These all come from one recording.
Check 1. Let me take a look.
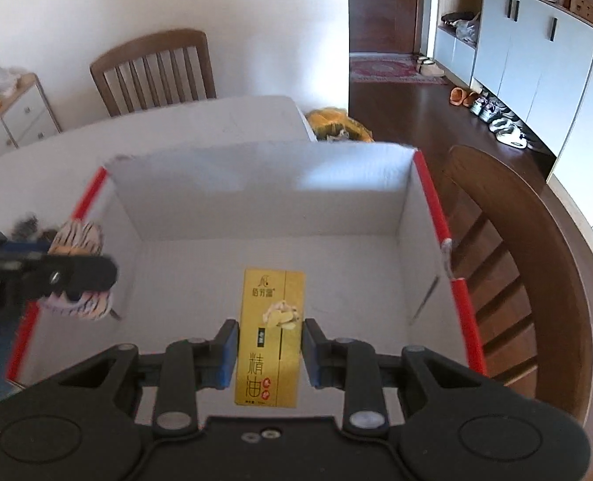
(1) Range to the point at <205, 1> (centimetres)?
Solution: 87.7cm
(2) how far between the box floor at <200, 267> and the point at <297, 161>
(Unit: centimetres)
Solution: 13.9cm
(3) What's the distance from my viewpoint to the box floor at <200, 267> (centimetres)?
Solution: 30.6cm
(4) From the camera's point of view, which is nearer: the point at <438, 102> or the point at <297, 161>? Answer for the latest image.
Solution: the point at <297, 161>
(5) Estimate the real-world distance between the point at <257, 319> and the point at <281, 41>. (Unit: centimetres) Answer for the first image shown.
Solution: 118.8cm
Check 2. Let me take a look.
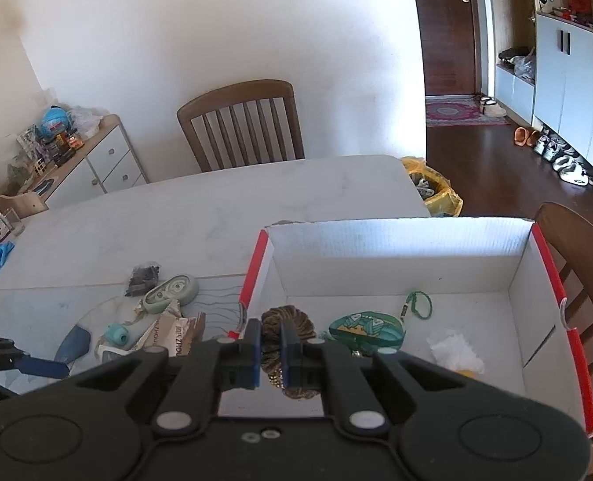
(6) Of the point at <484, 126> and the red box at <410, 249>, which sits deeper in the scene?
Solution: the point at <484, 126>
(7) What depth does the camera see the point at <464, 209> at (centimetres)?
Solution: 153.9cm
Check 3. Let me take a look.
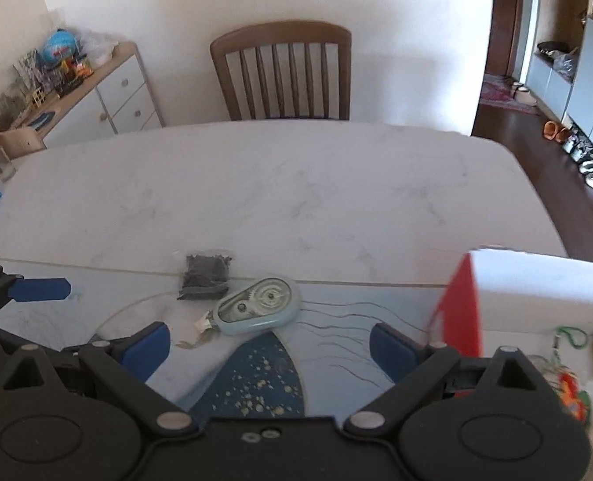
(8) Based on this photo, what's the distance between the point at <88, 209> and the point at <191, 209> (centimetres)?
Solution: 17.5cm
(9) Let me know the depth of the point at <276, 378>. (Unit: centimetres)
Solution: 25.2cm
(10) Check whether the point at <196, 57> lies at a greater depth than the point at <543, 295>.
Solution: yes
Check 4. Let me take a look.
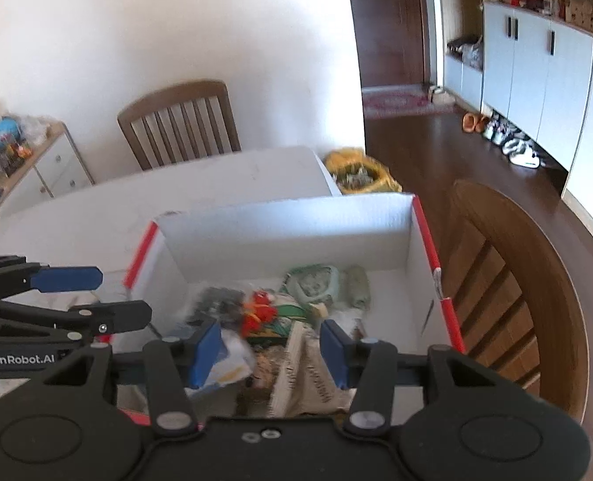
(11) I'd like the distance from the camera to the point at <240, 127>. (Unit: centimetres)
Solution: 127.3cm
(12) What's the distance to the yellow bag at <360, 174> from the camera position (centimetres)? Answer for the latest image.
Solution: 129.6cm
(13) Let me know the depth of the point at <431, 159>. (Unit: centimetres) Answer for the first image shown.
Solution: 161.3cm
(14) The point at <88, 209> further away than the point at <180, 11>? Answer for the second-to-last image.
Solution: no
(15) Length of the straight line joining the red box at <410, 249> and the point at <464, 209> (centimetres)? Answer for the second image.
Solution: 145.8cm
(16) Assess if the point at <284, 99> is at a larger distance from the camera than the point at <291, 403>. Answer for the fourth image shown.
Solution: yes
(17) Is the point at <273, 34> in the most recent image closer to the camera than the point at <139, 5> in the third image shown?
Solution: no
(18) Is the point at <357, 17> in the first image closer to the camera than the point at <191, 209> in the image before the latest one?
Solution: no
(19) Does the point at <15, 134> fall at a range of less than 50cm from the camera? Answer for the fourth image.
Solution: no
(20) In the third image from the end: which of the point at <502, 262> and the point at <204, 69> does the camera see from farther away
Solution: the point at <204, 69>
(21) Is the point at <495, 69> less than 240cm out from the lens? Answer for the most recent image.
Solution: yes
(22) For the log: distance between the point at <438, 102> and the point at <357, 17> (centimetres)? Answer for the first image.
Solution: 104.0cm
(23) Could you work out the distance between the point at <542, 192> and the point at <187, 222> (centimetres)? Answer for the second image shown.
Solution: 192.0cm
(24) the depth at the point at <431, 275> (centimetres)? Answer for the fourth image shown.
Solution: 24.2cm
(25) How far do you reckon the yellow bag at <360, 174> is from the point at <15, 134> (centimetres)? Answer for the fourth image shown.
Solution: 151.6cm
